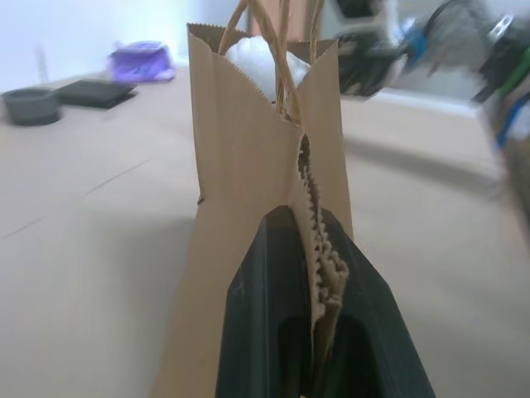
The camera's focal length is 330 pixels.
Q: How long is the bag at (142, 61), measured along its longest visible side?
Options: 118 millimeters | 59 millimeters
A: 118 millimeters
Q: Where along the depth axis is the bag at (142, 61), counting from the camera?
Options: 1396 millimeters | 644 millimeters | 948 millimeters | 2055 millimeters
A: 644 millimeters
